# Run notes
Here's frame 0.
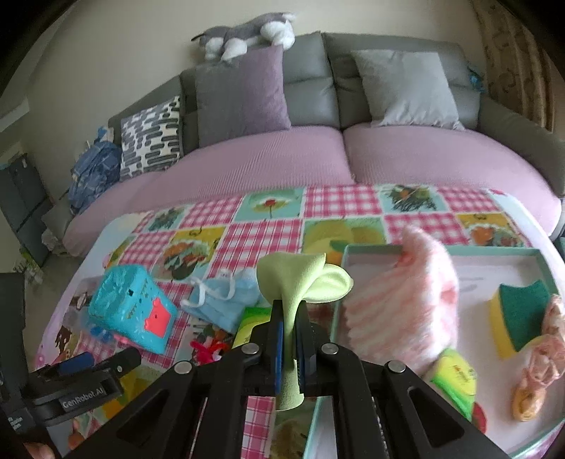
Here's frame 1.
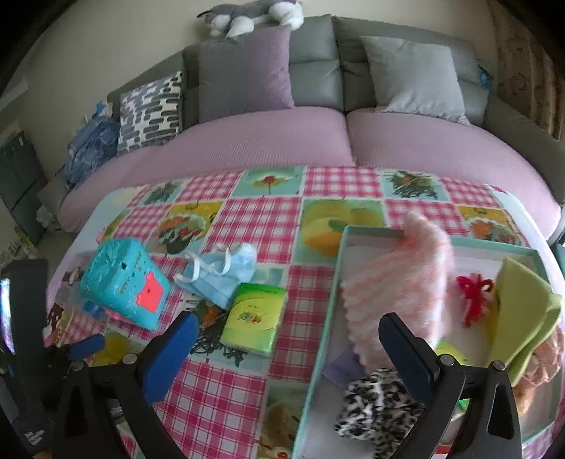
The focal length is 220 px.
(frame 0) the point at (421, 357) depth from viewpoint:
11.1 centimetres.
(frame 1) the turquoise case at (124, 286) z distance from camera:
15.9 centimetres.
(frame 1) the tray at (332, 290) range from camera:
18.0 centimetres.
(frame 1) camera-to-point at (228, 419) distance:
14.1 centimetres.
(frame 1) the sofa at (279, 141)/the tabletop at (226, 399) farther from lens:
The sofa.
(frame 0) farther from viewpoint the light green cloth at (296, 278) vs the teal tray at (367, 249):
The teal tray.
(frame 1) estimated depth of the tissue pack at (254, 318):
17.9 centimetres.
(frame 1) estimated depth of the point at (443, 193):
28.0 centimetres.
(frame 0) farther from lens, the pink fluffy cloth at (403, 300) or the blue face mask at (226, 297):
The blue face mask.
